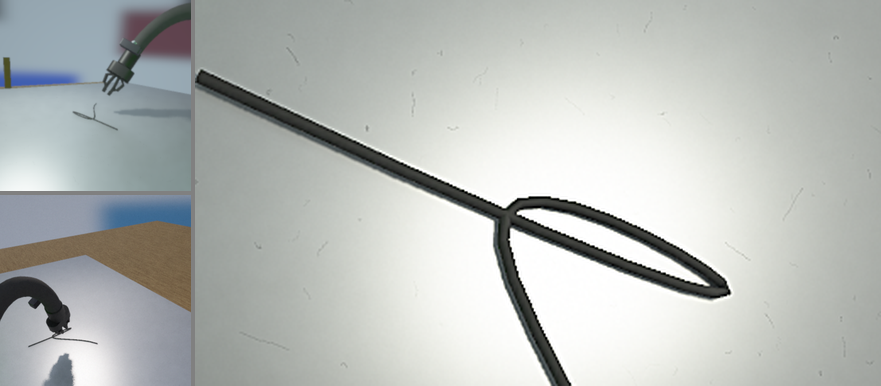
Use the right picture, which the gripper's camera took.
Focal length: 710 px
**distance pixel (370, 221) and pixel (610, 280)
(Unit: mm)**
87 mm

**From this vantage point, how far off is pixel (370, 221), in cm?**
23.1 cm

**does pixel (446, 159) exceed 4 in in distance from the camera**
yep

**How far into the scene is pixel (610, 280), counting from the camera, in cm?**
25.6 cm

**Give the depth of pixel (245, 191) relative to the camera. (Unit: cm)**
22.0 cm

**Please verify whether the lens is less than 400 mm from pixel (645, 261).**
yep

